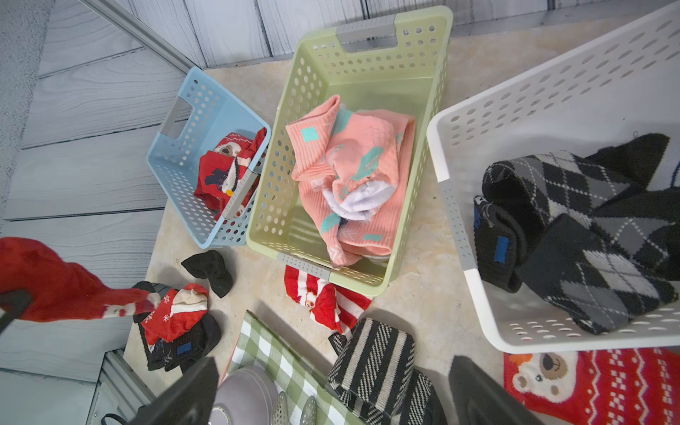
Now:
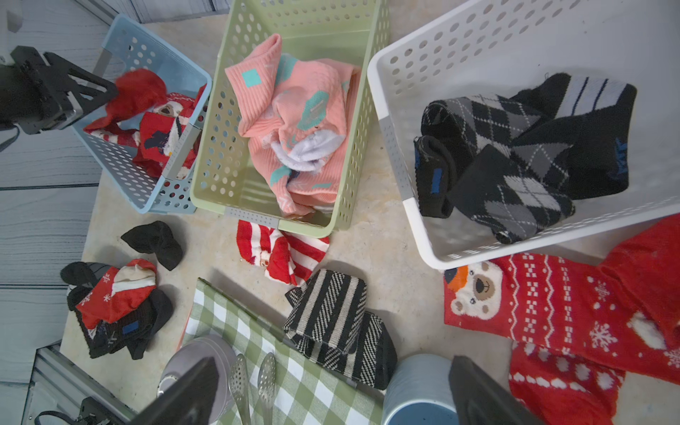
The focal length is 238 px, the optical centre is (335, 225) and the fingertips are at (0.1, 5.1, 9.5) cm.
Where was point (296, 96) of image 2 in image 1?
[351, 151]
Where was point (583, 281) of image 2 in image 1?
out of view
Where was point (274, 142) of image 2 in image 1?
[326, 189]
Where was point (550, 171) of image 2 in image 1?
[643, 248]
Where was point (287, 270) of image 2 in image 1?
[333, 318]
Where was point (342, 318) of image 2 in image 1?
[390, 378]
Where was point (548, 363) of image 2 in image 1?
out of view
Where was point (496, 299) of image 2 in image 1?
[569, 381]
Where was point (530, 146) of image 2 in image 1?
[617, 219]
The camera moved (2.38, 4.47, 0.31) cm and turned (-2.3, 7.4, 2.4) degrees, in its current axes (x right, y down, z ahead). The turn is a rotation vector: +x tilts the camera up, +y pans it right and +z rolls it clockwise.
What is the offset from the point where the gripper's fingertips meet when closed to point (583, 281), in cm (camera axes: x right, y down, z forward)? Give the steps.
Same point in image 1: out of view, so can't triangulate
Estimated depth: about 21.8 cm
Right of the camera: about 22.8 cm
Down from the camera: about 4.7 cm
From the fingertips = (right, down, depth) - fingertips = (22.8, 4.7, 21.8) - (0.1, 5.1, 9.5) = (22.7, -0.4, 12.3) cm
Between the fingers? no
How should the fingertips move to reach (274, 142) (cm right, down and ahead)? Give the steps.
Same point in image 1: (326, 189)
Lens distortion: small, but non-square pixels can throw off triangulation
Estimated depth: about 30.5 cm
Right of the camera: about -7.8 cm
Down from the camera: about -10.0 cm
From the fingertips = (right, down, depth) - fingertips = (-7.8, -10.0, 30.5) - (0.1, 5.1, 9.5) = (-7.9, -15.1, 21.0) cm
Between the fingers? no
